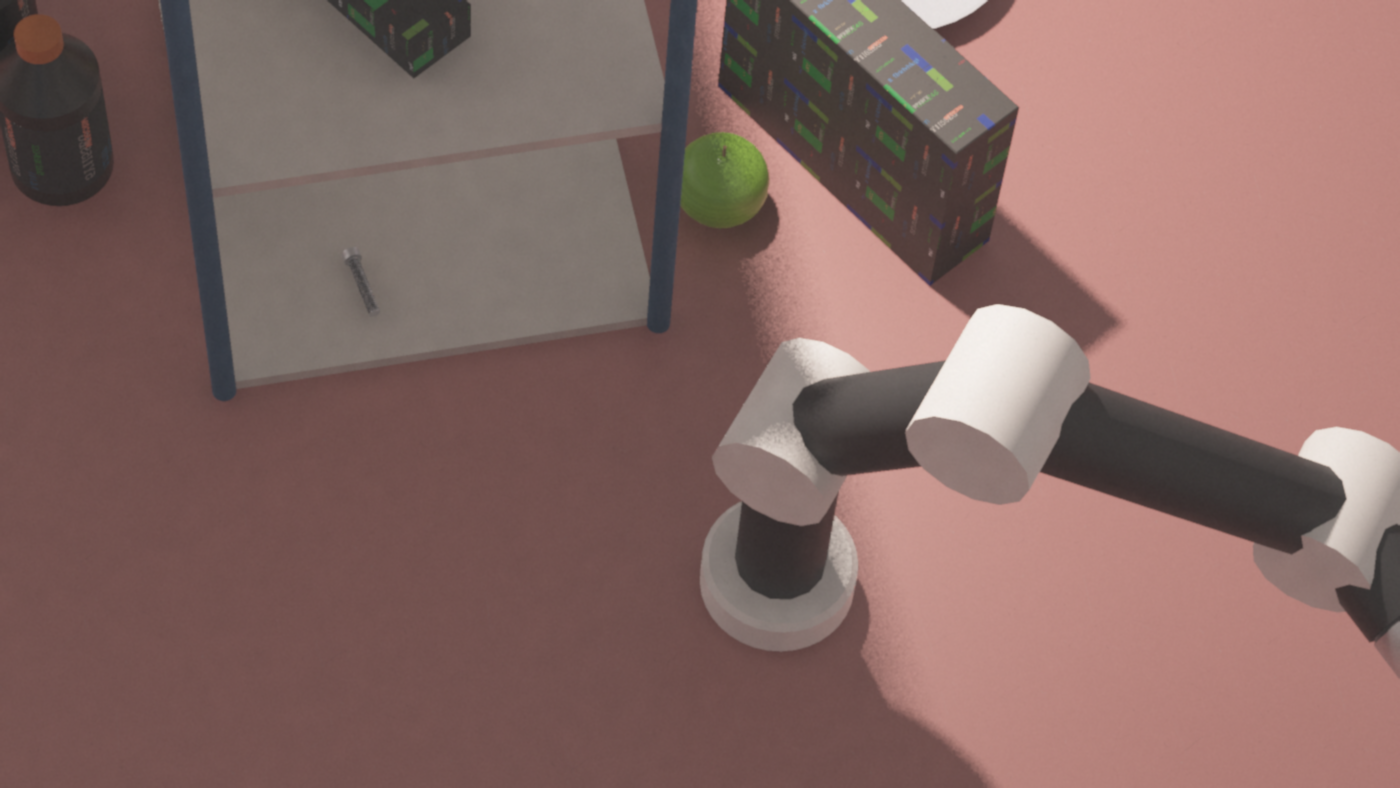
<question>What is the depth value of the point at x=14, y=462? [metres]</question>
<answer>2.28 m</answer>
<question>Could you work out the distance between the bottle at x=53, y=115 and the bolt at x=360, y=278? [metres]</question>
<answer>0.23 m</answer>
<question>Camera distance of the bottle at x=53, y=115? [metres]</question>
<answer>2.29 m</answer>
<question>How far from the camera would you say the bolt at x=360, y=278 is? [metres]</question>
<answer>2.34 m</answer>
<question>distance from camera to the box at x=876, y=118? [metres]</question>
<answer>2.30 m</answer>
